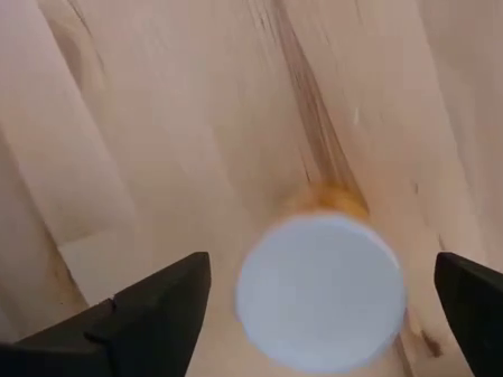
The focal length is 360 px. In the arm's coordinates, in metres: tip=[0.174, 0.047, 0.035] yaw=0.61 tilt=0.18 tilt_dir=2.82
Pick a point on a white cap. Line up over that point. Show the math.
White cap: at (319, 289)
Going straight down, the gripper lands at: (328, 264)
Error right in the image ~ -0.002 m
Error up in the image ~ 0.002 m
Image right, in the arm's axes = (cos(yaw), sin(yaw)) = (cos(0.61), sin(0.61)) = (0.820, 0.573)
Image up, in the arm's axes = (-sin(yaw), cos(yaw)) = (-0.573, 0.820)
Move = error right * image right + error up * image up = -0.002 * (0.820, 0.573) + 0.002 * (-0.573, 0.820) = (-0.003, 0.000) m
New position = tip + move = (0.174, 0.047) + (-0.003, 0.000) = (0.171, 0.047) m
Distance to move = sqrt((-0.003)**2 + 0.000**2) = 0.003 m
Lined up before moving (within 0.02 m)? 0.003 < 0.02, so yes
